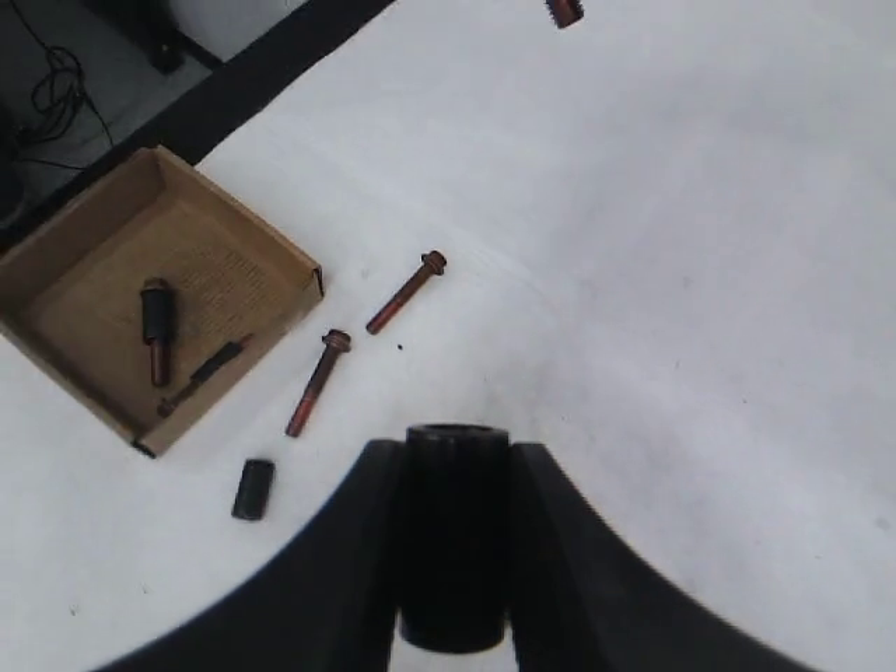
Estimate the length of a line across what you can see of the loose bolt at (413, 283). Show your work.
Actual span ~ 7.3 cm
Edges: (366, 330), (442, 255)
Apparent span = sqrt((442 - 366)**2 + (330 - 255)**2) = 107 px
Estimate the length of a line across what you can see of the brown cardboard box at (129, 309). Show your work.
Actual span ~ 15.3 cm
Edges: (56, 382), (239, 202)
Apparent span = sqrt((239 - 56)**2 + (382 - 202)**2) = 257 px
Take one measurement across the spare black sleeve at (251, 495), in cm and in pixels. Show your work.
Actual span ~ 3.4 cm
Edges: (246, 519), (261, 460)
Apparent span = sqrt((261 - 246)**2 + (519 - 460)**2) = 61 px
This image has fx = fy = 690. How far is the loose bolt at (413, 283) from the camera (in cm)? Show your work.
Distance = focal length * actual span / apparent span = 690 * 7.3 / 107 = 47.1 cm
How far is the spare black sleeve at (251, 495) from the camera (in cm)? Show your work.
Distance = focal length * actual span / apparent span = 690 * 3.4 / 61 = 38.5 cm
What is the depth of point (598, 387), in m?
0.453
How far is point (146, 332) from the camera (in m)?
0.442
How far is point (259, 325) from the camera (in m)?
0.462
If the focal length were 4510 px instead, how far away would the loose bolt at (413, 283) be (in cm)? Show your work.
Distance = focal length * actual span / apparent span = 4510 * 7.3 / 107 = 307.7 cm
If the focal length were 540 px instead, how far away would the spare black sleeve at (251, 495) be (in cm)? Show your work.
Distance = focal length * actual span / apparent span = 540 * 3.4 / 61 = 30.1 cm
